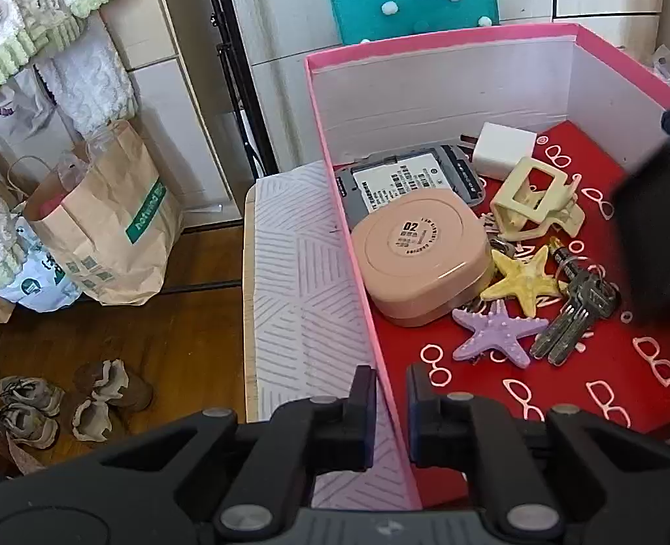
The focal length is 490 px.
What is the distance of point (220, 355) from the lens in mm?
1132

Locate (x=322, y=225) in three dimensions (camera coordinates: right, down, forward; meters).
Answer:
(-0.009, -0.033, 0.340)

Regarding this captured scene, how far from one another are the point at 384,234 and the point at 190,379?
945 mm

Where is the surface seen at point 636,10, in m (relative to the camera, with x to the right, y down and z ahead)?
(0.772, -0.691, 0.958)

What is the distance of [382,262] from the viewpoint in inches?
10.55

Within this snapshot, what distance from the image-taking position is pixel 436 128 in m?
0.350

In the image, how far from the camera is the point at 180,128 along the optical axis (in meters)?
1.206

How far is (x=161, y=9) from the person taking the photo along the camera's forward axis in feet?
3.175

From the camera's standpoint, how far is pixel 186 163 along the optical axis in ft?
4.200

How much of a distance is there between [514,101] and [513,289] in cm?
16.8

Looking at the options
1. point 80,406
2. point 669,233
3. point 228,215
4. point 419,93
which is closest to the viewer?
point 669,233

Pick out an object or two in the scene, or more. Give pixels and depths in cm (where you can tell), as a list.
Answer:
- purple starfish [494, 334]: 24.2 cm
- barcode label [402, 178]
- round peach container [421, 258]: 26.0 cm
- yellow starfish [519, 273]: 26.5 cm
- pink box [509, 38]: 30.7 cm
- white charger [504, 146]: 32.7 cm

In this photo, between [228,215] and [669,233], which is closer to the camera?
[669,233]

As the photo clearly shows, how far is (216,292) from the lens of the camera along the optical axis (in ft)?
4.127

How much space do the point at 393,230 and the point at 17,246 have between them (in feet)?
2.604

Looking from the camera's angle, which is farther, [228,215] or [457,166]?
[228,215]

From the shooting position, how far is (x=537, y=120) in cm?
35.6

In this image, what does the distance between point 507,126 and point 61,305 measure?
114.0cm
